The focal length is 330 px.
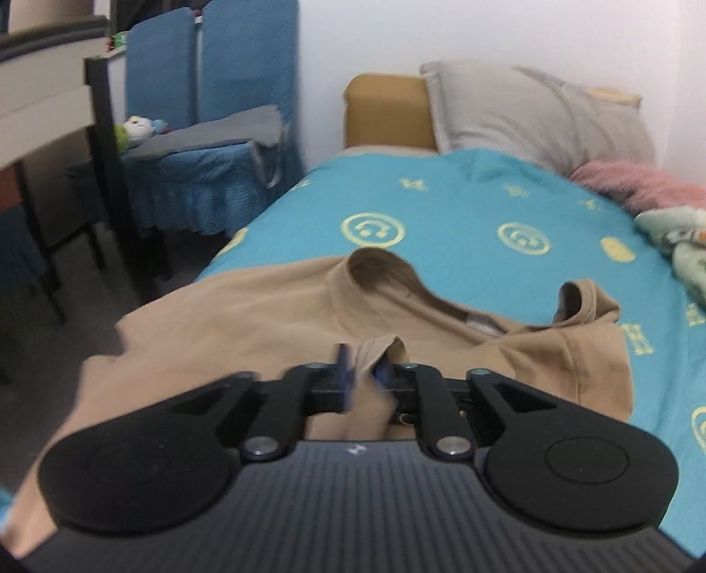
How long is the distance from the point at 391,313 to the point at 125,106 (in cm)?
150.0

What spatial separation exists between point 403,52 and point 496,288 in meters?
0.824

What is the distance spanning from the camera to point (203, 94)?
97.1 centimetres

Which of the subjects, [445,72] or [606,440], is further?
[445,72]

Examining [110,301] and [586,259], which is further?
[110,301]

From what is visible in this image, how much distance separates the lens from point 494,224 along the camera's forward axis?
49.9 centimetres

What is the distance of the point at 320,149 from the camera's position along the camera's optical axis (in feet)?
3.450

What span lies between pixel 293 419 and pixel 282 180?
0.834 metres

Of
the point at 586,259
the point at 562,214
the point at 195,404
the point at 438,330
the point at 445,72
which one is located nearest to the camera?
the point at 195,404

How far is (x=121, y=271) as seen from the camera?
1.139 metres

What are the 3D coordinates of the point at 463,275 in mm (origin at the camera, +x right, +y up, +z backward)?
(126, -1, -381)

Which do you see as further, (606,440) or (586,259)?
(586,259)

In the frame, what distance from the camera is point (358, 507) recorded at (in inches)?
1.70

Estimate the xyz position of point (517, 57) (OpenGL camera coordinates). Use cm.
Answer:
(46.7, 63.8, -72.7)

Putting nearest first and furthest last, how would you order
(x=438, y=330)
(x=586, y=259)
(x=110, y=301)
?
(x=438, y=330) < (x=586, y=259) < (x=110, y=301)

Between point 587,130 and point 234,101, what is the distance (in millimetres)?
1094

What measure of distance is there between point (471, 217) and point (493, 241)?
0.080 m

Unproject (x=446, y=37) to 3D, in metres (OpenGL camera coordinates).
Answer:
(0.256, 0.699, -0.756)

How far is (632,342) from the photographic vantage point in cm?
27.0

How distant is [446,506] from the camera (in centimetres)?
4.2

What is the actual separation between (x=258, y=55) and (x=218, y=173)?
1.686ft

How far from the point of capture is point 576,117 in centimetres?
62.8

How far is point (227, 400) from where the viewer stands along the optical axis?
0.073 metres
